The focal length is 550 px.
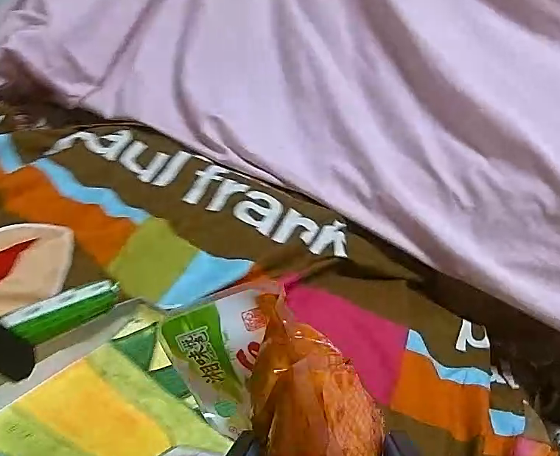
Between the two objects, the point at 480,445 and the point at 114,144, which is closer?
the point at 480,445

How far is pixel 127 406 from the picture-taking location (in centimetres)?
39.8

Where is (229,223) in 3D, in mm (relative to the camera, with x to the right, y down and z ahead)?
(-53, -5, 578)

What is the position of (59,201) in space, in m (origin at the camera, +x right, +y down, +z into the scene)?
(-0.224, -0.033, 0.529)

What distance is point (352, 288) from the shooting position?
558 millimetres

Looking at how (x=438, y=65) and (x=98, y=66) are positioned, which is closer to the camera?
(x=438, y=65)

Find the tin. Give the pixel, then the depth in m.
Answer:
(76, 419), 0.365 m

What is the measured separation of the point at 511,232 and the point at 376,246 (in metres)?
0.16

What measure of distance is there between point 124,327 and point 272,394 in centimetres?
36.9

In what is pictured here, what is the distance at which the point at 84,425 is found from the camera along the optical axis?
0.36m

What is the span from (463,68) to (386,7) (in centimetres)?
14.6

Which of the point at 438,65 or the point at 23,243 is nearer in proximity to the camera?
the point at 23,243

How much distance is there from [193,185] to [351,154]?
19.2 cm

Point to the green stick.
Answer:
(65, 316)

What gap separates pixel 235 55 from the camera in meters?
0.76

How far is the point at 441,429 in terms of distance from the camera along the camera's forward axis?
462mm

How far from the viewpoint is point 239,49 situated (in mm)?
767

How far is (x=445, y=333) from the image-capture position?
55.7cm

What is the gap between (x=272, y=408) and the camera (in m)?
0.13
